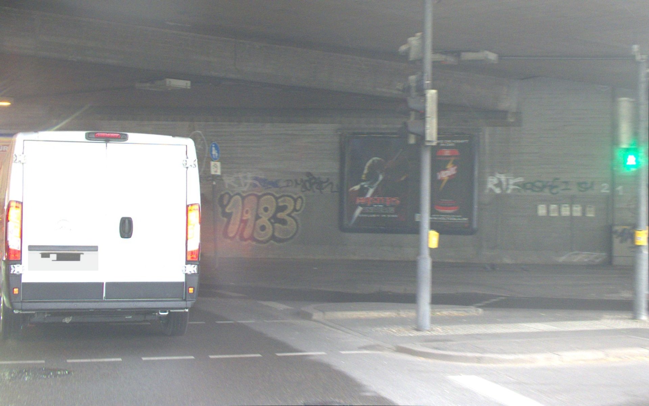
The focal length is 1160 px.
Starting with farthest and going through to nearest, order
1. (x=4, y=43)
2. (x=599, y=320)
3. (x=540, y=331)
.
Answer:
1. (x=4, y=43)
2. (x=599, y=320)
3. (x=540, y=331)

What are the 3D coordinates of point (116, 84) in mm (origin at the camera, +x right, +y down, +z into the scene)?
(-4918, -2725, 27726)

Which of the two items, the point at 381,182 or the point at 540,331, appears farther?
the point at 381,182

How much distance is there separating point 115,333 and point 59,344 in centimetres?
89

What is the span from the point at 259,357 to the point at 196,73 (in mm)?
14346

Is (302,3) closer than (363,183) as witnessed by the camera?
Yes

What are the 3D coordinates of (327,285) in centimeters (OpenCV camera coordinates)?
(11, 167, 2258)

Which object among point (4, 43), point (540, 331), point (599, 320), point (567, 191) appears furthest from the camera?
point (567, 191)

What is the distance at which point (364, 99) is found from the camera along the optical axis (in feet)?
97.1

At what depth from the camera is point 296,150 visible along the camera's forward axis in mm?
32942

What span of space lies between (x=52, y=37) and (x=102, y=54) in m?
1.15

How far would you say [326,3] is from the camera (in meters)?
16.5

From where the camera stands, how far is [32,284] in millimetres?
11367

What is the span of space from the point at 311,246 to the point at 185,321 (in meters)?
20.5

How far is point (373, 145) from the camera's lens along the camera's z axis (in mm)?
32320

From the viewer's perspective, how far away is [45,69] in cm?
2511

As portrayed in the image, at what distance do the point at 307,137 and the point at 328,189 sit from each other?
5.19 ft

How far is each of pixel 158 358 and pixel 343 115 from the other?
22.1 m

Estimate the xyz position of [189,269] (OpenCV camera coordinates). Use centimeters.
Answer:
(-135, 71, 1179)

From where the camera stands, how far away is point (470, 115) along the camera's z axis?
31.8 m

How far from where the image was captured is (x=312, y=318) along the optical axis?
49.2 feet

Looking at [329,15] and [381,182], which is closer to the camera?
[329,15]

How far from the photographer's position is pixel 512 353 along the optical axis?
10.9 m
